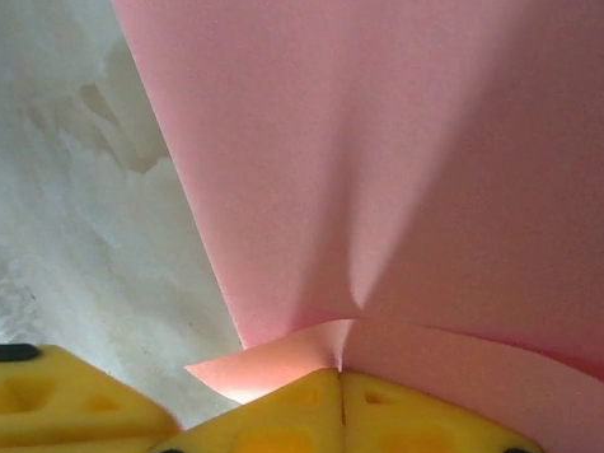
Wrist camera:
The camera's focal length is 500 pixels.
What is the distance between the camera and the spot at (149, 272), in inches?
Approximately 5.2 inches

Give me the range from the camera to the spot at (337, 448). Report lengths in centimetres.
Approximately 6.5 centimetres

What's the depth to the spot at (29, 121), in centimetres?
Approximately 14.4 centimetres

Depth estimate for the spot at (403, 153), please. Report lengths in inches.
Approximately 2.5 inches

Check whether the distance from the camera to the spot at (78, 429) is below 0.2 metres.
Yes

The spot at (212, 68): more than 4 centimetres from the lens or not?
Yes

